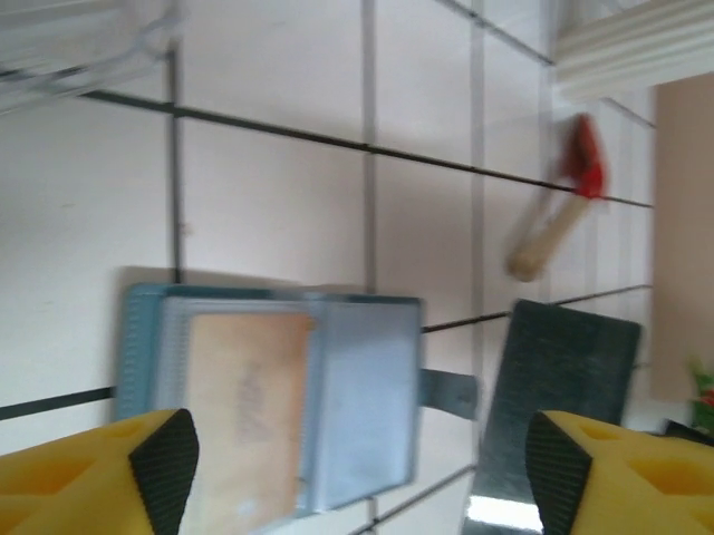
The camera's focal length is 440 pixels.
**Question:** To push the thin rectangular dark card @ 563,385 toward the plain tan card @ 245,407, should I put my hand on the left or right side of the thin rectangular dark card @ 563,385, as seen from the camera?
**Answer:** Right.

**Question:** Suppose the thin rectangular dark card @ 563,385 gets bumped leftward in the photo. Does that move it toward the centre?
**Answer:** Yes.

**Question:** The plain tan card @ 245,407 would fall on which page of a book spread, left or right, if the image is printed as-is?
**Answer:** Left.

